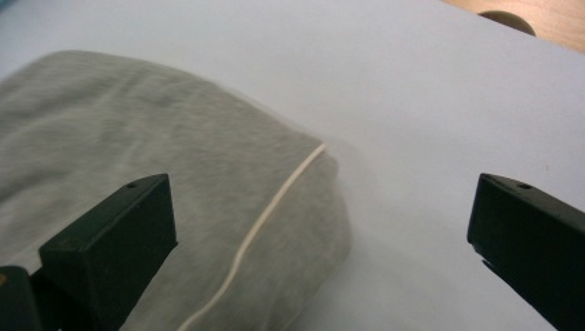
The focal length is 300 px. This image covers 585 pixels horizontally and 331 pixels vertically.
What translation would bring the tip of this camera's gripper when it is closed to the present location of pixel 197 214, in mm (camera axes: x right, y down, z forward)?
(-54, 17, 31)

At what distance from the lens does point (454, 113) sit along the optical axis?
18.0cm

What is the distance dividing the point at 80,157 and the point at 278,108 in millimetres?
114

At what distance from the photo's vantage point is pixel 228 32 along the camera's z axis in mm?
218

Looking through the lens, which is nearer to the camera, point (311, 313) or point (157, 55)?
point (311, 313)

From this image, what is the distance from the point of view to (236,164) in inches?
5.80

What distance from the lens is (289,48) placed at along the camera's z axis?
208 mm

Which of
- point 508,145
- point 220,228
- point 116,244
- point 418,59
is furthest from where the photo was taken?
point 418,59

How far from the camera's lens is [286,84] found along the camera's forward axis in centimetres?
19.7

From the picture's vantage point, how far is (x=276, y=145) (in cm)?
15.0

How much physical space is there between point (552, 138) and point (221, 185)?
186 mm

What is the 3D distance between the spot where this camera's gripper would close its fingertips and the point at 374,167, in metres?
0.070

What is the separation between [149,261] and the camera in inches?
3.08

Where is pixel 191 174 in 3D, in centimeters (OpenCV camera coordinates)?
(-5.1, 0.5, 15.3)

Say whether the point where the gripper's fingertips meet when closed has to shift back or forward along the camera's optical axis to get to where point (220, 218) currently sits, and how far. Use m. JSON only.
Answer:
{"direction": "forward", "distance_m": 0.027}

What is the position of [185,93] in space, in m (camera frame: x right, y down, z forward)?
(-0.061, -0.041, 0.171)

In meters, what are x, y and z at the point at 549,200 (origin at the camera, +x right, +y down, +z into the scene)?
(0.063, 0.009, 0.073)

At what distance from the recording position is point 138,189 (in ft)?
0.260

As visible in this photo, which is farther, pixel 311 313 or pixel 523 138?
pixel 523 138

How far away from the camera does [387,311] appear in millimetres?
143

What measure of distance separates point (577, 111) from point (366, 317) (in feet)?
0.560

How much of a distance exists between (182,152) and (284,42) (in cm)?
11.0

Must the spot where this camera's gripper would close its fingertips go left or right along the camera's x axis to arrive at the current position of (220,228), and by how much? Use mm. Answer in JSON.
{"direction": "left", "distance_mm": 42}

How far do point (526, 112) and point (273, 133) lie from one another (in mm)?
151

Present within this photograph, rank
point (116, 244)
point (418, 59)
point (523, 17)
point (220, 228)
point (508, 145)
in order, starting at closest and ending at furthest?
point (116, 244), point (220, 228), point (508, 145), point (418, 59), point (523, 17)

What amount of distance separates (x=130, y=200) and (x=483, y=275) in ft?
0.521
